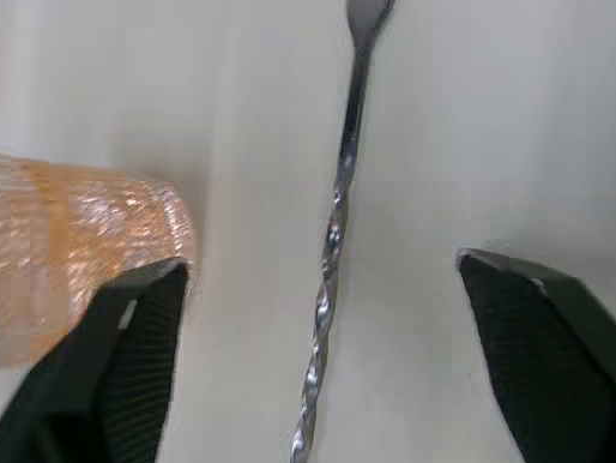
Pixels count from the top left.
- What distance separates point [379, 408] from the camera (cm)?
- The camera is 12cm from point [379, 408].
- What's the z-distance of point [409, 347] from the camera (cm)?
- Close to 12cm.
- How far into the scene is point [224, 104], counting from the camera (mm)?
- Looks like 156mm.
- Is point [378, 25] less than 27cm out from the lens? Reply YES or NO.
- YES.
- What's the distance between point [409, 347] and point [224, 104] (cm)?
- The distance is about 10cm.
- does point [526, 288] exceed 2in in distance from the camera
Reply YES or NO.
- YES.
